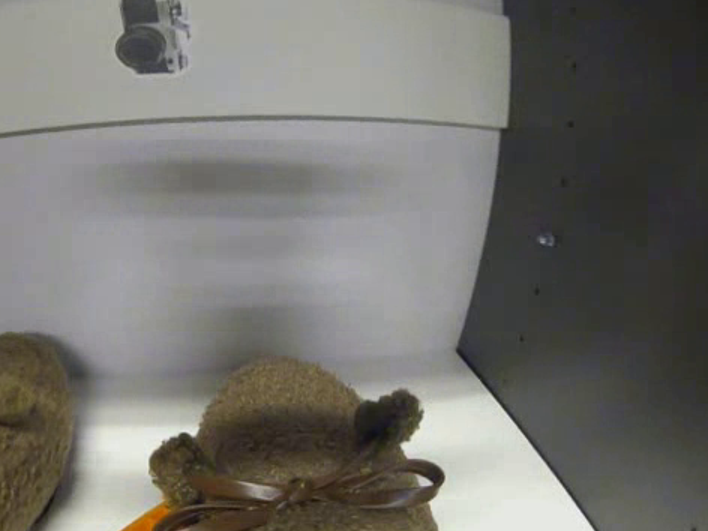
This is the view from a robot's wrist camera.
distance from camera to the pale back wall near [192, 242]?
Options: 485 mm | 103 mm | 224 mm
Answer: 224 mm
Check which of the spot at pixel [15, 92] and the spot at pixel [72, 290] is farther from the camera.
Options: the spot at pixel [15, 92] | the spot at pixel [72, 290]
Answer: the spot at pixel [72, 290]
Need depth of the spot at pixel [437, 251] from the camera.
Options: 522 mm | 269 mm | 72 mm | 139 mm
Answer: 269 mm
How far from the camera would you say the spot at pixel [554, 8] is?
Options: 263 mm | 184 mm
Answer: 184 mm
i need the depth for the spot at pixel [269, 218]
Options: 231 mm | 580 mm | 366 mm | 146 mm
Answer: 231 mm
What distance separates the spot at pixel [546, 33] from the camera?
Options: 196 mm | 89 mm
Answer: 196 mm
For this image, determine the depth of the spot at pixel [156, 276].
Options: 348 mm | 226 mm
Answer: 226 mm
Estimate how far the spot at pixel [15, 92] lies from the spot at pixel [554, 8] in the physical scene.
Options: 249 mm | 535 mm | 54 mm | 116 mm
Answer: 249 mm
